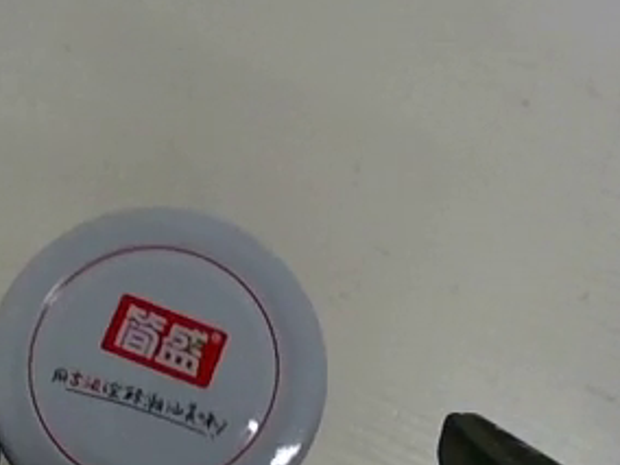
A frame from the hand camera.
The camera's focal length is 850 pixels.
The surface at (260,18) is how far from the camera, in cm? Approx. 28.7 cm.
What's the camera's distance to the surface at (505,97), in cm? Approx. 28.6 cm.
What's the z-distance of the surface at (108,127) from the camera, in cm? Approx. 26.8 cm.
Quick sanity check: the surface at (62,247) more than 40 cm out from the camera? Nope.
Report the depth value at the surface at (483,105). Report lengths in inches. Approx. 11.2 in.
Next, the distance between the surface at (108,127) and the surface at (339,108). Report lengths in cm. Approx. 7.3 cm.
